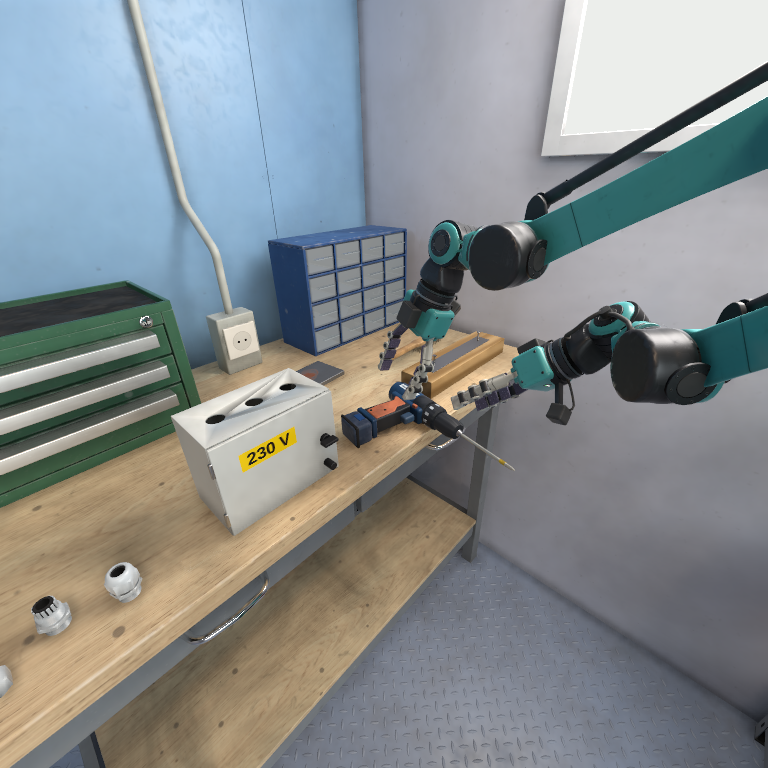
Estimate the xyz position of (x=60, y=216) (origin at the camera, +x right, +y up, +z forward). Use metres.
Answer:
(-0.656, 0.340, 0.767)

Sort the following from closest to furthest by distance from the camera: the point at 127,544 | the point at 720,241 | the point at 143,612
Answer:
the point at 143,612
the point at 127,544
the point at 720,241

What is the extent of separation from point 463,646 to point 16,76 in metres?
1.76

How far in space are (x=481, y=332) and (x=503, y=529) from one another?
815mm

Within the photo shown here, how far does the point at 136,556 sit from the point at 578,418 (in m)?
1.07

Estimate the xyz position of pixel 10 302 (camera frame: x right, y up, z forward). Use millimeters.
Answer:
(-693, 151, 701)

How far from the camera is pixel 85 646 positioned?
423mm

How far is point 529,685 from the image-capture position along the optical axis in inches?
44.79

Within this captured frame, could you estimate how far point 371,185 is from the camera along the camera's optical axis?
4.191 feet

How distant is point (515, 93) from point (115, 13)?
0.84 meters

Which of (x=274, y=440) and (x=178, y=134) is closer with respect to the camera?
(x=274, y=440)

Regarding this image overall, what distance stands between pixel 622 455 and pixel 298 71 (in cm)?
136.1

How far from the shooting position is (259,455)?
1.740ft

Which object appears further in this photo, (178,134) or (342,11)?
(342,11)

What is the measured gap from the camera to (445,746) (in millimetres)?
1021

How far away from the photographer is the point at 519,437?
124.5 cm

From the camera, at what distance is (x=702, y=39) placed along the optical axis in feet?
2.16

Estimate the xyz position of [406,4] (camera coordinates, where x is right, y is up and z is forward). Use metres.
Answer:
(0.059, 0.987, 0.983)

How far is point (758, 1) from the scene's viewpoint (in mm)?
605

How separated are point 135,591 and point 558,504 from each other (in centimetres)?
117.8

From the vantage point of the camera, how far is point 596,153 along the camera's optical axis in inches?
31.84

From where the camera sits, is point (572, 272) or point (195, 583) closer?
point (195, 583)

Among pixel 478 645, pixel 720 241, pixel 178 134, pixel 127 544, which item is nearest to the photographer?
pixel 127 544
